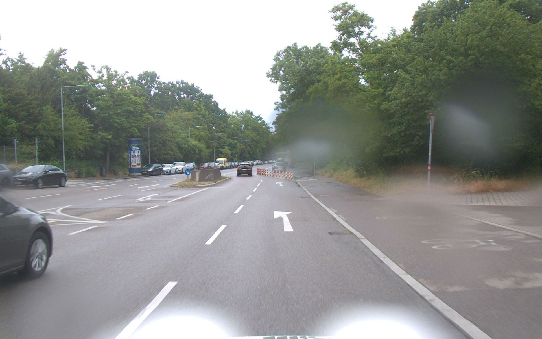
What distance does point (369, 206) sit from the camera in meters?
16.5

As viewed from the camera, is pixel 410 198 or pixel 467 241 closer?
pixel 467 241

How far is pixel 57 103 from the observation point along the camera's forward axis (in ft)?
151

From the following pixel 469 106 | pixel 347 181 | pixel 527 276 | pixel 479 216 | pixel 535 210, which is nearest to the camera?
pixel 527 276

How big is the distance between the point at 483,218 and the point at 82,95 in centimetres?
4601

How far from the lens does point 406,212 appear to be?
13956mm

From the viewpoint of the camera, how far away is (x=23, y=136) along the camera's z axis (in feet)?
134

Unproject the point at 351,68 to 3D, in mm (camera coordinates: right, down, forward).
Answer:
(4304, -5321, 25937)

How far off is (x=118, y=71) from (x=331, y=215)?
147 feet

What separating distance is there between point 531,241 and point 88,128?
152 feet

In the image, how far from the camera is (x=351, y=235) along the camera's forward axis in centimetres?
1013

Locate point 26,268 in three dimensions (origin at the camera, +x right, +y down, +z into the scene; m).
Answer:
(-3.70, 1.44, 6.78)

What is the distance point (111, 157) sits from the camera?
2132 inches

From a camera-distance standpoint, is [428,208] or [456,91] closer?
[428,208]

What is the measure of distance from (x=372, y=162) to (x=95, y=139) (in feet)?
107

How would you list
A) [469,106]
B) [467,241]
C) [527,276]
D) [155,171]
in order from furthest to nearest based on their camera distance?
[155,171], [469,106], [467,241], [527,276]

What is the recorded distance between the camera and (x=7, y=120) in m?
38.5

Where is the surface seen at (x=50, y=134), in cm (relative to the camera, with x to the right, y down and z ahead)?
(-2059, -283, 4175)

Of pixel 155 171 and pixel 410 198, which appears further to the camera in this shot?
pixel 155 171

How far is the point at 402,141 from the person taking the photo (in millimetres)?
26531

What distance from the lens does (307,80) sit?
203ft

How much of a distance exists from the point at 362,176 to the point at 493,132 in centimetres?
1265

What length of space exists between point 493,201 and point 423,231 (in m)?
8.13
